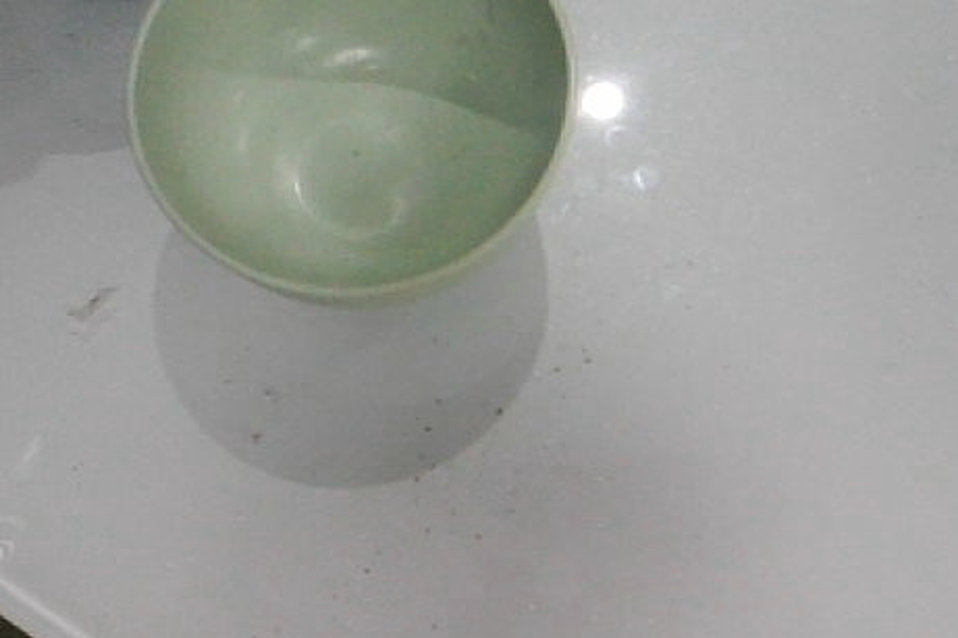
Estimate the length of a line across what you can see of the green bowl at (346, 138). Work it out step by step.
Real size ≈ 12.5 cm
Edge pixels: (134, 142), (562, 142)
Size in the image = 562 − 134 = 428 px
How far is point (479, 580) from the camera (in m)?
0.335
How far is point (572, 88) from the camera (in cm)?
30.3
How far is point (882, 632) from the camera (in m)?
0.328
